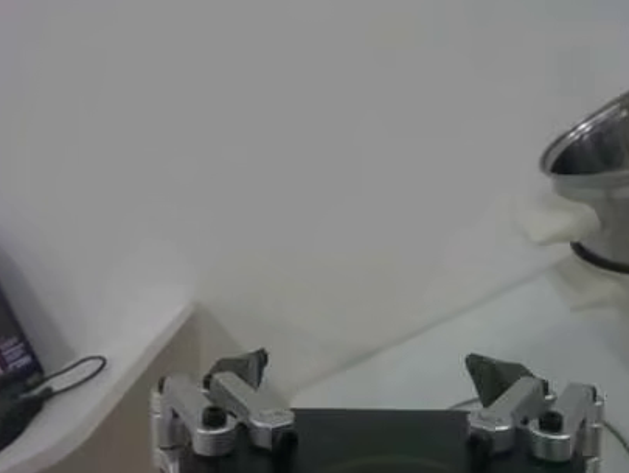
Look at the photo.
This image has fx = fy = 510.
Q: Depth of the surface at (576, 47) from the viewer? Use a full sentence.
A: The surface at (576, 47) lies at roughly 635 mm from the camera.
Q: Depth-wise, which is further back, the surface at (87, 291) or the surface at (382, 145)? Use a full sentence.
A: Of the surface at (87, 291) and the surface at (382, 145), the one sitting further away is the surface at (87, 291).
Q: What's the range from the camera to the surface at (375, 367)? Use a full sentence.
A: Along the camera's viewing axis, the surface at (375, 367) is 730 mm out.
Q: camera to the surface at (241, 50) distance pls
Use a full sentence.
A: The surface at (241, 50) has a depth from the camera of 695 mm.
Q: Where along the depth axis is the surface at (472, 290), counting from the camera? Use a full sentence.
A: The surface at (472, 290) appears at a camera distance of 730 mm.
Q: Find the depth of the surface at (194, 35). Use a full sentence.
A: The distance from the camera to the surface at (194, 35) comes out to 698 mm.
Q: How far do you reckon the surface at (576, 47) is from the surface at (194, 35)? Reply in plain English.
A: Straight-line distance, the surface at (576, 47) to the surface at (194, 35): 504 mm.
